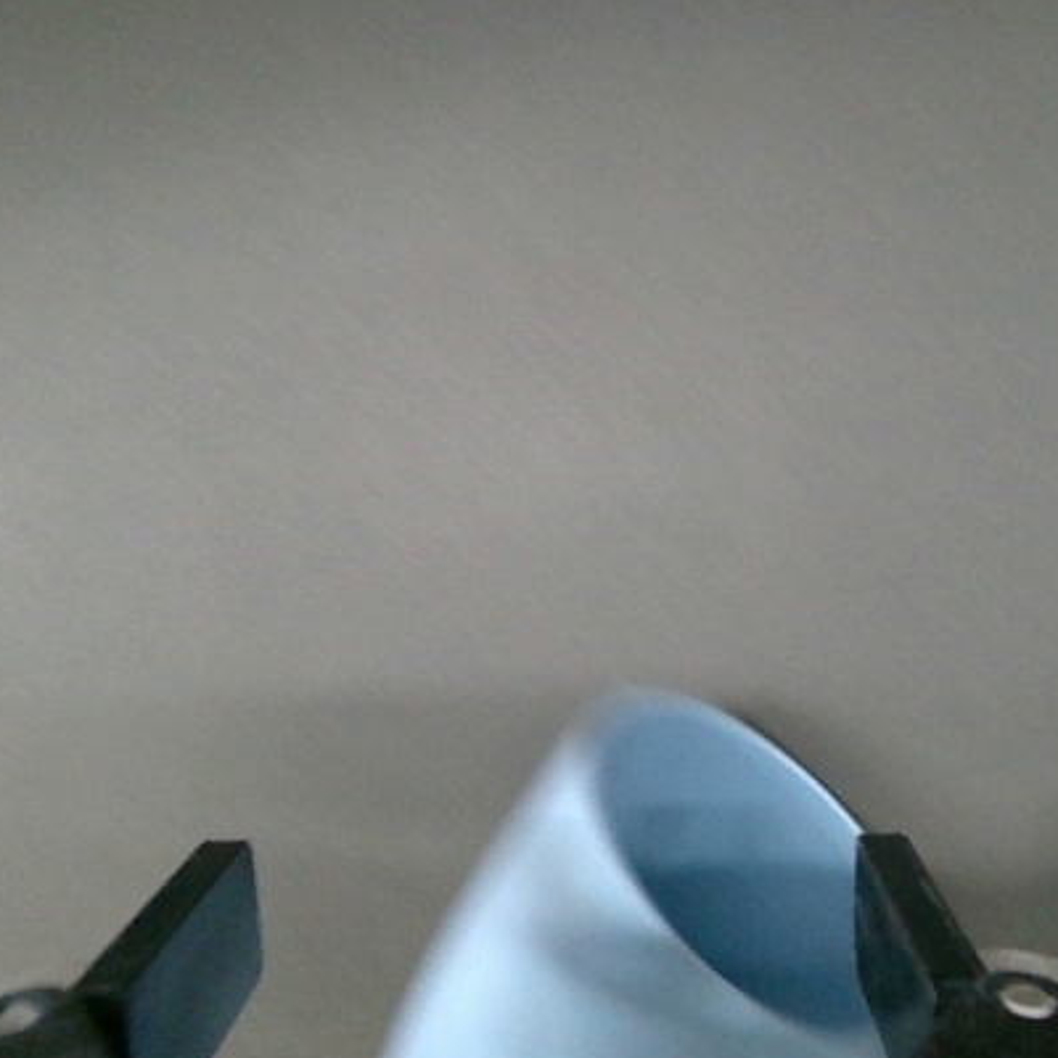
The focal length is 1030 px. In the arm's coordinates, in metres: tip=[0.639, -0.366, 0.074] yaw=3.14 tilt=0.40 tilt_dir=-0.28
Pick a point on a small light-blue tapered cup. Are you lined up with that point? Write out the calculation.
Small light-blue tapered cup: pixel (644, 956)
Spot straight below the gripper: (605, 869)
Gap right in the image ≈ 0.008 m
Gap up in the image ≈ -0.012 m
Image right, in the arm's axes = (cos(yaw), sin(yaw)) = (cos(3.14), sin(3.14)) = (-1.000, 0.002)
Image up, in the arm's axes = (-sin(yaw), cos(yaw)) = (-0.002, -1.000)
Move = gap right × image right + gap up × image up = 0.008 × (-1.000, 0.002) + (-0.012) × (-0.002, -1.000) = (-0.008, 0.012) m
New position = tip + move = (0.639, -0.366) + (-0.008, 0.012) = (0.631, -0.354) m
Length of the move = √((-0.008)² + 0.012²) = 0.014 m
Lined up (within 0.02 m)? 0.014 < 0.02, so yes
